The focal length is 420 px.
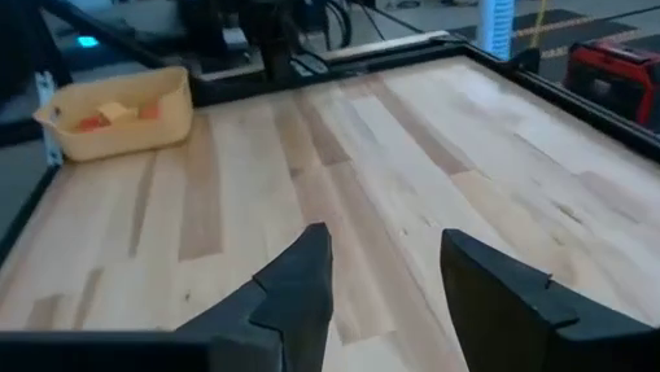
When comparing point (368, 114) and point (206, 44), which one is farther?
point (206, 44)

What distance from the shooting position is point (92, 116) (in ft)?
2.27

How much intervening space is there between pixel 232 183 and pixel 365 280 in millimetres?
242

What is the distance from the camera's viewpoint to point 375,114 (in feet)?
2.16

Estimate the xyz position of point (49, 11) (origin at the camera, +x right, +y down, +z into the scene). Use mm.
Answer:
(-425, -266, 647)

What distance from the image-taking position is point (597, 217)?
407mm

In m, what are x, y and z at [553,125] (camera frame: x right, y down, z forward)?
(0.307, -0.084, 0.566)

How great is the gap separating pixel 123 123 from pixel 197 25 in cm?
52.4

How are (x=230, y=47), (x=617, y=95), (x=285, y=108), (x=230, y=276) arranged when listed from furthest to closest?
(x=617, y=95), (x=230, y=47), (x=285, y=108), (x=230, y=276)

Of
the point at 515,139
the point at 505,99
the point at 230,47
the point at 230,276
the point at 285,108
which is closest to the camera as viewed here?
the point at 230,276

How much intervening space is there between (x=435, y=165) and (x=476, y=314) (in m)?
0.45

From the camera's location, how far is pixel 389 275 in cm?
38.2

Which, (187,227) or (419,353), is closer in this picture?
(419,353)

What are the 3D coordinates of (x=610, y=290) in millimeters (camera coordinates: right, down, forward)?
(228, 86, 336)

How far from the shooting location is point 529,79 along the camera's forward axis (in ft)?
2.18

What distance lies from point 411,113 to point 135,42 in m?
0.48

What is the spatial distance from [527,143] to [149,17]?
1.06 m

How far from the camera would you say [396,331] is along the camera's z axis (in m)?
0.33

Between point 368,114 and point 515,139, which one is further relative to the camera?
point 368,114

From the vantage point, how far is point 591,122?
55.0cm

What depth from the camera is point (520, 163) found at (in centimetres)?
49.9

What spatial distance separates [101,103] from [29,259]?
312 millimetres

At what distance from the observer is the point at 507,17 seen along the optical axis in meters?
2.07
